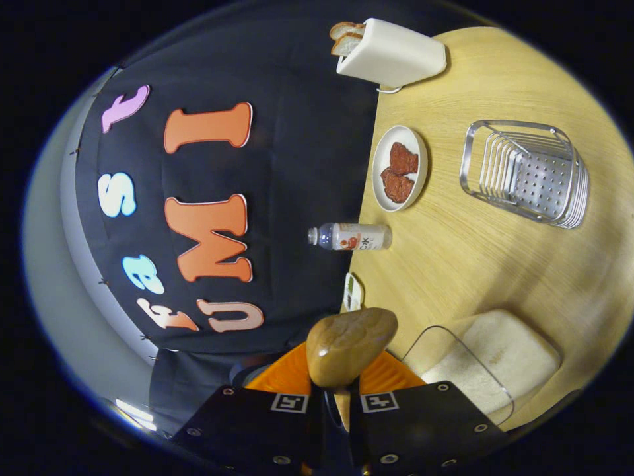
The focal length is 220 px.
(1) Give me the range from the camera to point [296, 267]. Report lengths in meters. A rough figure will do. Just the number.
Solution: 0.81
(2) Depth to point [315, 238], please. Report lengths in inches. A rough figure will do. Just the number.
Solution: 18
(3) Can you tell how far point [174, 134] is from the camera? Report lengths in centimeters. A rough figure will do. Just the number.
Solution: 48
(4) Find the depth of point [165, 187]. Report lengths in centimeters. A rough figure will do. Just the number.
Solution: 56
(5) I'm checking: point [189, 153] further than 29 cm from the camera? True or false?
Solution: true
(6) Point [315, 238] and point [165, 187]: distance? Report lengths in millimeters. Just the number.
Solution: 560
